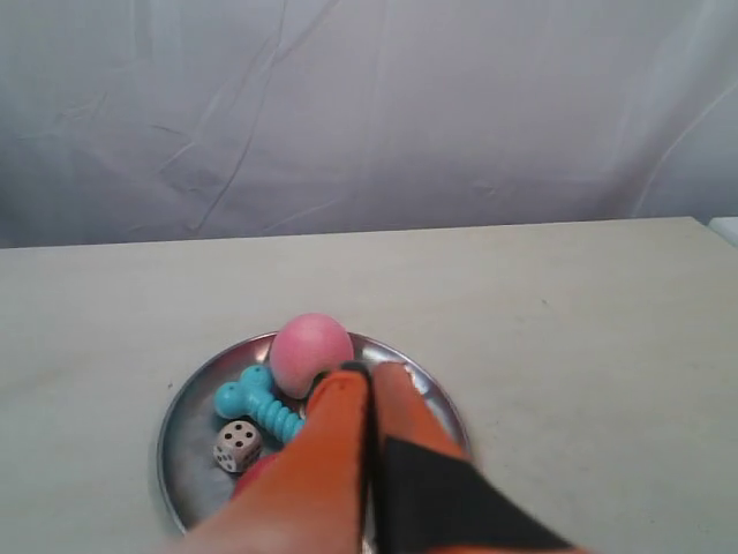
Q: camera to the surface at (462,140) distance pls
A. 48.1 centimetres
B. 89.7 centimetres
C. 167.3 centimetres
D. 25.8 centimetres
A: B
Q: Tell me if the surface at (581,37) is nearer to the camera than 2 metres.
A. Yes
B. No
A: A
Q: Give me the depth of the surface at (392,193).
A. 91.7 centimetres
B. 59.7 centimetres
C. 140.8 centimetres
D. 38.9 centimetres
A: A
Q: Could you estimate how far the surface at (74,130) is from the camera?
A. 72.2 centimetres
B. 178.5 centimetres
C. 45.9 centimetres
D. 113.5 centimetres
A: A
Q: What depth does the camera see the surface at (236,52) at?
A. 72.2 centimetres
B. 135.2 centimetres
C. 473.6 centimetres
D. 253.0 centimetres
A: A
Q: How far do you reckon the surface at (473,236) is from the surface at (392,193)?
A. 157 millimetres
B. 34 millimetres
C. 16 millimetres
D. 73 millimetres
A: A
